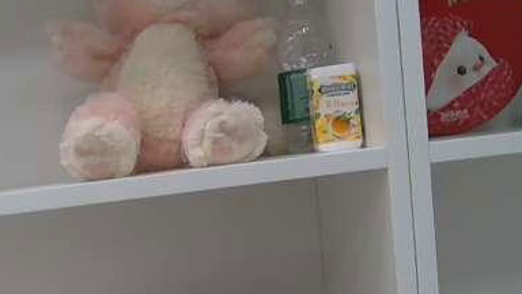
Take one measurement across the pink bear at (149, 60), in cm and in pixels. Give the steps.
True size ≈ 22.4 cm
Opposite edges: (61, 67), (271, 51)
Apparent size = √((271 − 61)² + (67 − 51)²) = 211 px
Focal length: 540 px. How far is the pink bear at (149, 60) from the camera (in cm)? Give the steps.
Depth = focal length × true size / apparent size = 540 × 22.4 / 211 = 57.3 cm
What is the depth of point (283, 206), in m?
0.704
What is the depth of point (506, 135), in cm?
46.4
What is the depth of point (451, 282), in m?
0.730
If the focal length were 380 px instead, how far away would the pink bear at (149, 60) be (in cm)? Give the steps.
Depth = focal length × true size / apparent size = 380 × 22.4 / 211 = 40.3 cm
